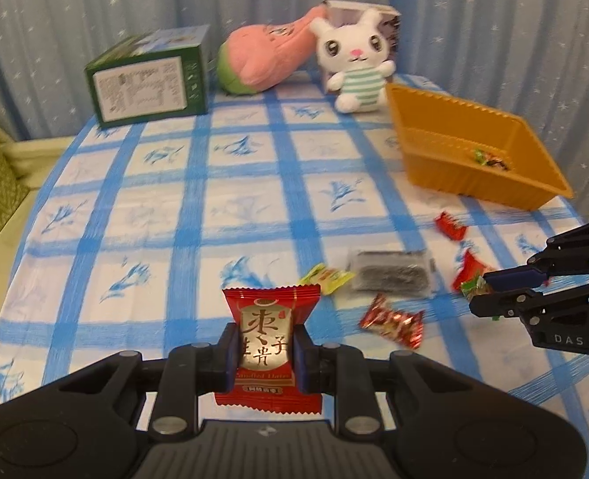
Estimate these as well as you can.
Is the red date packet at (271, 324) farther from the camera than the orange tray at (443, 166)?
no
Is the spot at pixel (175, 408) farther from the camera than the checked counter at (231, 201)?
no
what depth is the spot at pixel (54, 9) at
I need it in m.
Estimated at 0.618 m.
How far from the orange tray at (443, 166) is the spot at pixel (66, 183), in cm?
Close to 50.6 cm.
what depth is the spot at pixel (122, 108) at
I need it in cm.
The camera is 48.1 cm from the spot at pixel (122, 108).
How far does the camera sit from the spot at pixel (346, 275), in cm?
Looks like 28.1 cm.
